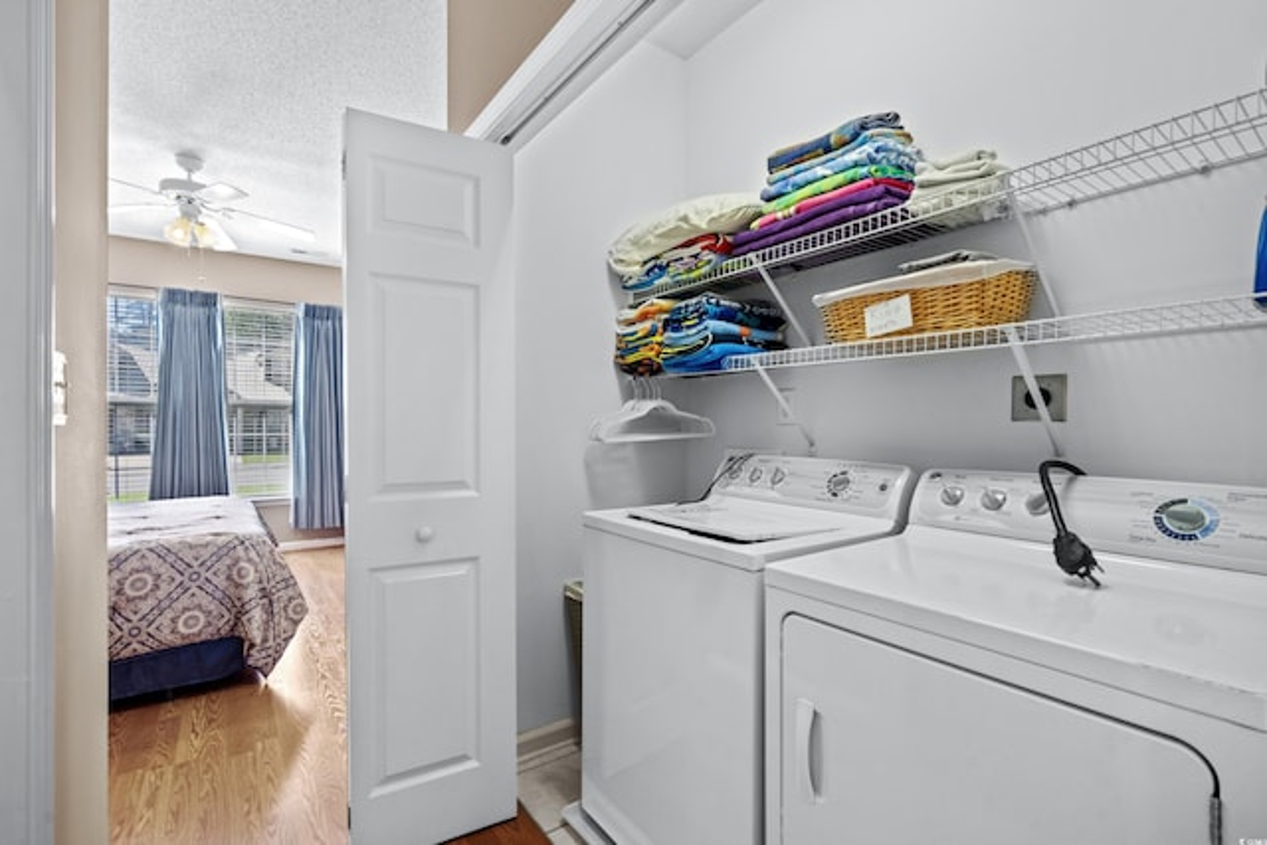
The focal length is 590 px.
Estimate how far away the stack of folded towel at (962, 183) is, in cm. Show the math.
Endpoints: (909, 199), (1007, 180)
Actual size ≈ 22.5 cm
Size in the image = √((1007 − 909)² + (199 − 180)²) = 100 px
Depth = focal length × actual size / size in the image = 590 × 22.5 / 100 = 132.8 cm
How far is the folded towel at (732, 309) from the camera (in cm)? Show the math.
Endpoints: (668, 311), (781, 313)
Actual size ≈ 37.1 cm
Size in the image = √((781 − 668)² + (313 − 311)²) = 113 px
Depth = focal length × actual size / size in the image = 590 × 37.1 / 113 = 193.7 cm
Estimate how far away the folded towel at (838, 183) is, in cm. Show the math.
Endpoints: (765, 200), (913, 168)
Actual size ≈ 38.5 cm
Size in the image = √((913 − 765)² + (200 − 168)²) = 151 px
Depth = focal length × actual size / size in the image = 590 × 38.5 / 151 = 150.4 cm
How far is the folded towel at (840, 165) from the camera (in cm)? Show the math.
Endpoints: (765, 186), (919, 160)
Actual size ≈ 39.5 cm
Size in the image = √((919 − 765)² + (186 − 160)²) = 156 px
Depth = focal length × actual size / size in the image = 590 × 39.5 / 156 = 149.4 cm
